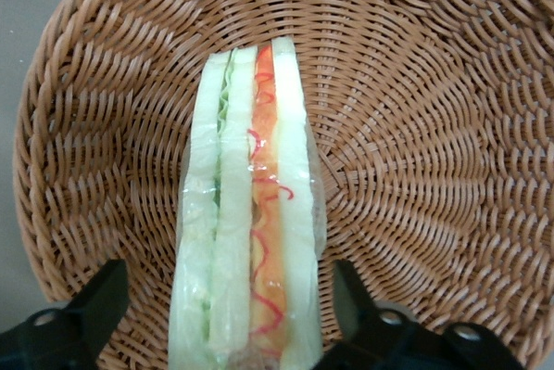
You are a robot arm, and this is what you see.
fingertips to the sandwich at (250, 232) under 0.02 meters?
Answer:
no
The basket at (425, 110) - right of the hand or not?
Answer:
yes
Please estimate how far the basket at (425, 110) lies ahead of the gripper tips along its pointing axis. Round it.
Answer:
For the fingertips to be even with the basket at (425, 110), the arm must advance 2 inches.
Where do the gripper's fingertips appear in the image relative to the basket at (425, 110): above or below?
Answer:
In the image, the gripper's fingertips are below the basket at (425, 110).
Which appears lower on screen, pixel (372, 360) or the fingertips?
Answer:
In the frame, pixel (372, 360) appears lower than the fingertips.
